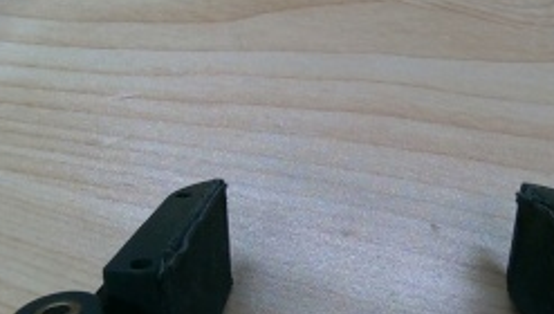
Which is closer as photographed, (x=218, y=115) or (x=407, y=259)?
(x=407, y=259)

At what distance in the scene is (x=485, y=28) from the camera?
14.5 cm

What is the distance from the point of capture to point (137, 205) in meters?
0.121

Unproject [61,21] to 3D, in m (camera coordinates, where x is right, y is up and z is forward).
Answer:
(-0.064, 0.040, 0.159)

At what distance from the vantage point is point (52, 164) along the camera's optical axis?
0.425 feet

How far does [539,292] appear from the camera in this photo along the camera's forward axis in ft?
0.252

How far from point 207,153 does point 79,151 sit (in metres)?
0.033

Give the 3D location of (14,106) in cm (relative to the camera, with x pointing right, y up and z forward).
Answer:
(-7.0, 1.3, 14.1)

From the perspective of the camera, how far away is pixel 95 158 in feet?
0.425

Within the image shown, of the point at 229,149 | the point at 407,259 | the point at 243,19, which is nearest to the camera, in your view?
the point at 407,259

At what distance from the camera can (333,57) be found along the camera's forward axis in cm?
14.3

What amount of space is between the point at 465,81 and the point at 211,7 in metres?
0.080

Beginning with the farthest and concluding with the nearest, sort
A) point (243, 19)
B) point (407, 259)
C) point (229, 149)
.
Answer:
point (243, 19)
point (229, 149)
point (407, 259)

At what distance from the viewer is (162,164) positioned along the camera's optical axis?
0.416 ft

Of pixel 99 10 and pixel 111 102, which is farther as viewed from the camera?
pixel 99 10

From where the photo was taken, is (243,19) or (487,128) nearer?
(487,128)

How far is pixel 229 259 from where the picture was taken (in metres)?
0.107

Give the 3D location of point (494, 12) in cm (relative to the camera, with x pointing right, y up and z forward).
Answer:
(6.8, 4.5, 14.9)

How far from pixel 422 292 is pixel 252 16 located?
0.319ft

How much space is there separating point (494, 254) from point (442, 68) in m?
0.057

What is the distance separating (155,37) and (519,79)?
0.106 m

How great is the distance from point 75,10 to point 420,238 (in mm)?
125

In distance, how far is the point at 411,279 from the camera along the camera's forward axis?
10.4 cm
